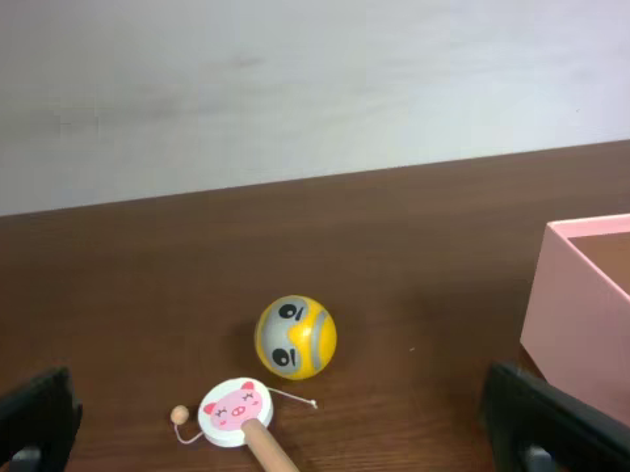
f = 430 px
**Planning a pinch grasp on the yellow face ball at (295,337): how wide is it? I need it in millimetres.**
56 mm

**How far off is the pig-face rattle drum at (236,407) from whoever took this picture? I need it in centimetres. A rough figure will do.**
28 cm

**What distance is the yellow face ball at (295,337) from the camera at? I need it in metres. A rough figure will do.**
0.28 m

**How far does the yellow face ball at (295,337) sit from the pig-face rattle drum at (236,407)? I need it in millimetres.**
62 mm

